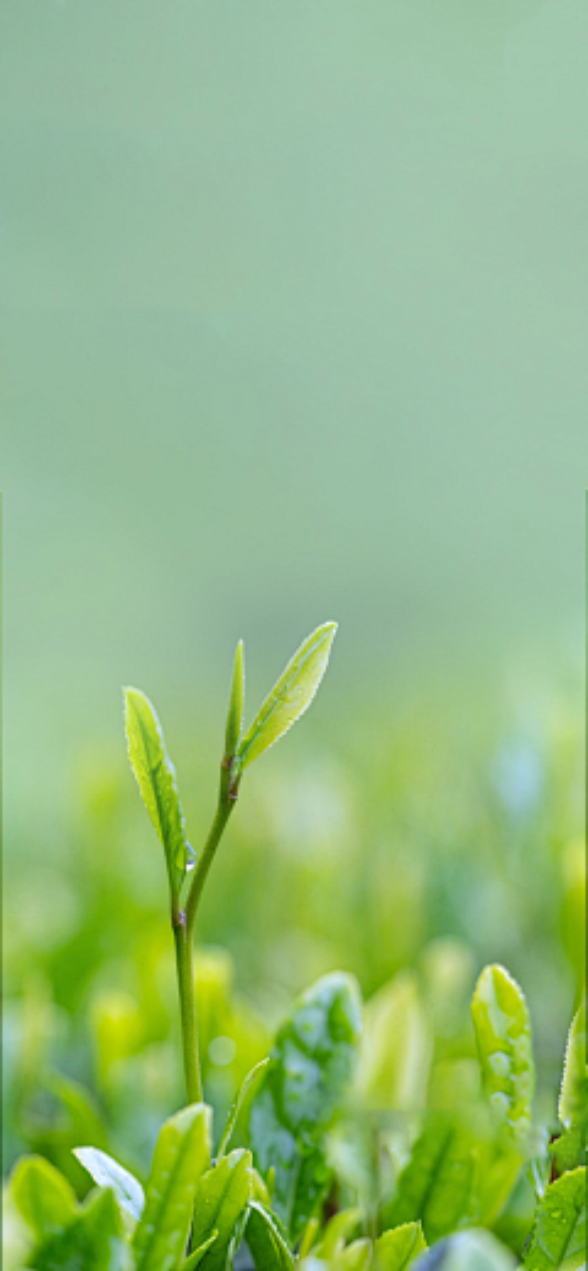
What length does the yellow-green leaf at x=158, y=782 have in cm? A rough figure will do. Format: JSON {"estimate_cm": 3}
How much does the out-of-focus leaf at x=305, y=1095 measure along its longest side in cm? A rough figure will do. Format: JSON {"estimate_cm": 4}
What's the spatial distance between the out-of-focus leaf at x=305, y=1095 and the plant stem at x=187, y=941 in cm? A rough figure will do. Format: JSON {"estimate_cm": 6}
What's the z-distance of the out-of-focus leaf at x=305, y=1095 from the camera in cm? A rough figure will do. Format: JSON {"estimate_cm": 28}
